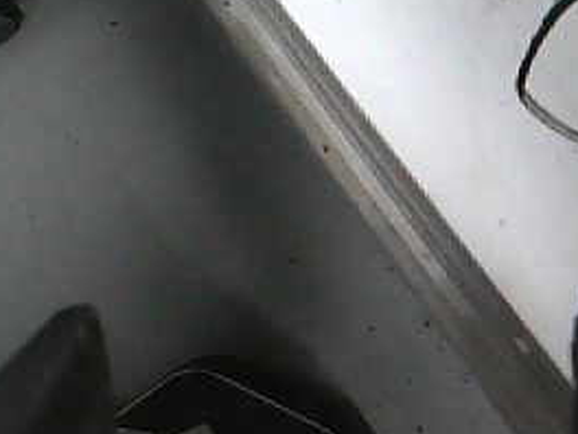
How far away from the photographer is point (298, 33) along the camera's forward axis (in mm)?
262

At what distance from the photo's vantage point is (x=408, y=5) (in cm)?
22.8

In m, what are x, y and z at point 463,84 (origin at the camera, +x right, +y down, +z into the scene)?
(0.037, -0.028, 0.222)

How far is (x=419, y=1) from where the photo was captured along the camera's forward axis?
0.225m

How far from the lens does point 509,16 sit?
0.679 feet

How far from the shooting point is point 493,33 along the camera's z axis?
0.211 metres

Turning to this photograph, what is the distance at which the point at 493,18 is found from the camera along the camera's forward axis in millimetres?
210

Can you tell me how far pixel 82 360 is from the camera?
10.7 centimetres

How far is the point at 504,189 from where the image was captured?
22.3 cm

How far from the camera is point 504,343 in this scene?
0.234m
